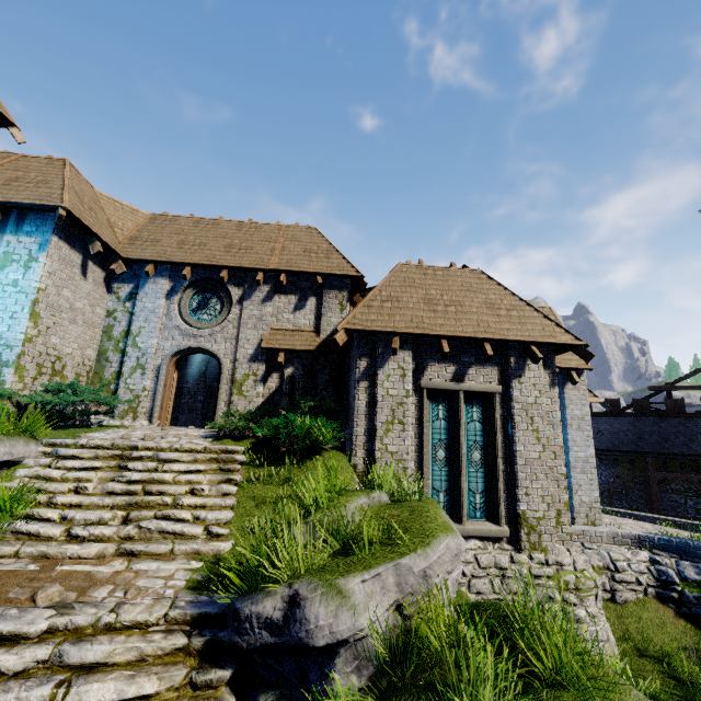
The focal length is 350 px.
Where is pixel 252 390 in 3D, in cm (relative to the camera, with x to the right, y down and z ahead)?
(-345, 141, 1233)

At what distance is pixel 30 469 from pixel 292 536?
20.6 ft

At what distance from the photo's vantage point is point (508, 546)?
9.10 m

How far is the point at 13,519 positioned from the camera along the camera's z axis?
5.71 m

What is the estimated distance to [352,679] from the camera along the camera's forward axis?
3611mm

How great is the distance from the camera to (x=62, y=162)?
12305 mm

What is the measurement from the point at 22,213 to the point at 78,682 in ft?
39.4

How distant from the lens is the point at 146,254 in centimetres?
1302

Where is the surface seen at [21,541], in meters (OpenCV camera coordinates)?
(-5.47, 3.18, 5.82)

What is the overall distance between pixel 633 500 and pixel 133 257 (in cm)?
3375

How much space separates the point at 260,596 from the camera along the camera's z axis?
164 inches

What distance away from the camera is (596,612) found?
853 centimetres

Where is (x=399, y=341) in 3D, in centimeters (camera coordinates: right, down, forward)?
(137, -26, 984)

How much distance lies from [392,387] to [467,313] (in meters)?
3.35

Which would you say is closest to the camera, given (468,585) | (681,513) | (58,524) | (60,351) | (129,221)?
(58,524)

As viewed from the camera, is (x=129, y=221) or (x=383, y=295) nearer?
(x=383, y=295)

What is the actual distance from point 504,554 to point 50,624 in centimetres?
908

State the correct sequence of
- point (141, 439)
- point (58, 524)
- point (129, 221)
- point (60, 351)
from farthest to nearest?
point (129, 221) > point (60, 351) > point (141, 439) > point (58, 524)

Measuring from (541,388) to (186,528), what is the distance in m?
9.40

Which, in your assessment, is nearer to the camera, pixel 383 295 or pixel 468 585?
pixel 468 585

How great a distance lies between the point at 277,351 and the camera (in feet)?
42.4

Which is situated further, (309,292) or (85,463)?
(309,292)

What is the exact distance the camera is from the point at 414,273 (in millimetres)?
12164
